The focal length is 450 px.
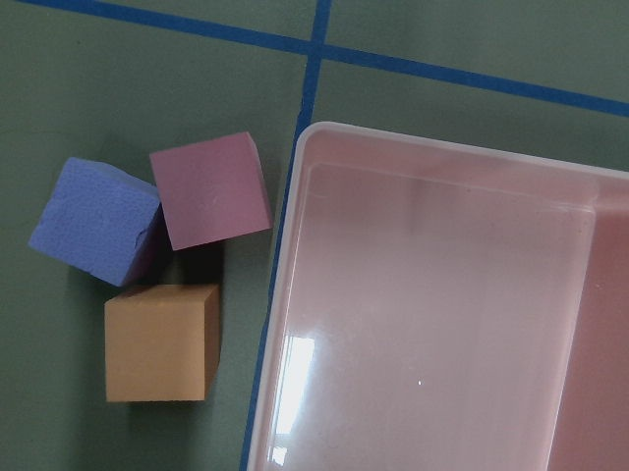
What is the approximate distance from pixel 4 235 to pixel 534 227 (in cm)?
37.9

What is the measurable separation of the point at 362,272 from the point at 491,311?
0.335ft

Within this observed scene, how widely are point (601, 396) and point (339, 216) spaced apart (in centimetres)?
22.0

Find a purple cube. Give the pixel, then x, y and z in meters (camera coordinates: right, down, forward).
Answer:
[94, 220], at (-0.127, -0.008, 0.262)

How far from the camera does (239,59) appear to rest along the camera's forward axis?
316 mm

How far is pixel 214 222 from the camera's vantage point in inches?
10.48

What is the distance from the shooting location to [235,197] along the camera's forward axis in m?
0.266

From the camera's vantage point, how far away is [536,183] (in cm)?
29.1

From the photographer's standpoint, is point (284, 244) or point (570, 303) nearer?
point (284, 244)

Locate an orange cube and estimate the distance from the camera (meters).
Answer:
(162, 341), 0.269 meters

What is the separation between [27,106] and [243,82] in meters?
0.149

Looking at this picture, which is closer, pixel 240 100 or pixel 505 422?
pixel 240 100

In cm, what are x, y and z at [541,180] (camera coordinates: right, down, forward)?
(13.8, -3.3, 27.7)

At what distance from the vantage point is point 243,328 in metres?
0.329

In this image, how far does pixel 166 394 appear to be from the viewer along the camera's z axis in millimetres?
270

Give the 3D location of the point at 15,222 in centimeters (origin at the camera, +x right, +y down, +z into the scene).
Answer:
(-20.9, -0.8, 31.5)

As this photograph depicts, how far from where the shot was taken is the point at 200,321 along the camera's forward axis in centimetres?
27.0

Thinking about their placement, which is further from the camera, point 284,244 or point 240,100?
point 240,100

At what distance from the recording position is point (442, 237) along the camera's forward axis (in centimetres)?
33.2
